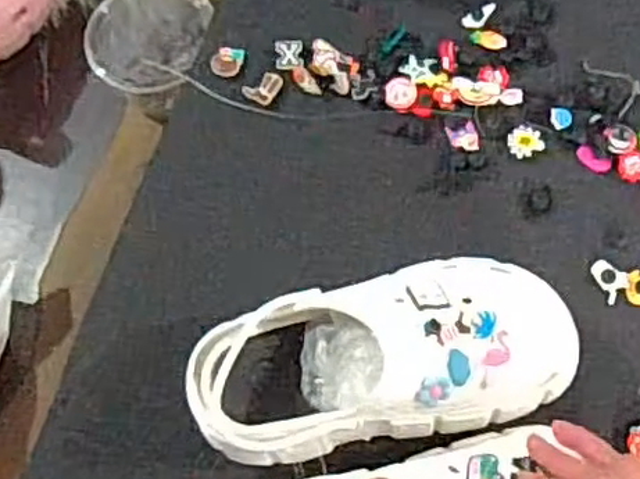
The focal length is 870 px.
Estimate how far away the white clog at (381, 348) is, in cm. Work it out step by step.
Edges: (184, 395), (574, 323)
True size ≈ 26.1 cm
Size in the image = sqrt((574 - 184)^2 + (395 - 323)^2) = 397 px
Depth = focal length * true size / size in the image = 870 * 26.1 / 397 = 57.2 cm
